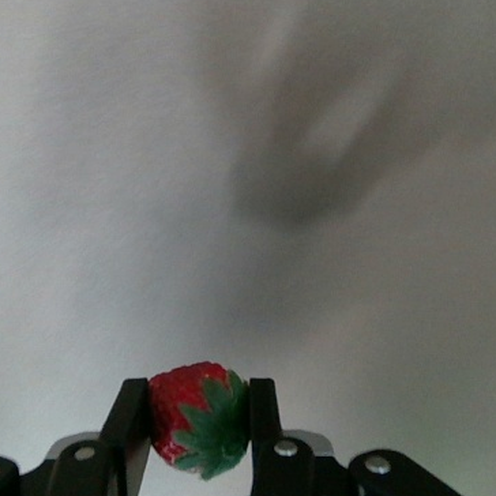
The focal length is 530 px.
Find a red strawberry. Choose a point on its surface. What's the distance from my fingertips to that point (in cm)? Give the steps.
Where the fingertips would meet: at (199, 405), depth ≈ 16.4 cm
Red strawberry: at (199, 419), depth ≈ 13.7 cm
Forward = object depth - fingertip depth = 13.7 - 16.4 = -2.7 cm
Right of the fingertips ≈ 0.2 cm
Down from the fingertips ≈ -0.6 cm
Straight-line distance = √(forward² + right² + down²) = √((-2.7)² + 0.2² + (-0.6)²) = 2.8 cm
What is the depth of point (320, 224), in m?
0.213
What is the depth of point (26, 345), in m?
0.273
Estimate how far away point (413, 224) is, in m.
0.209
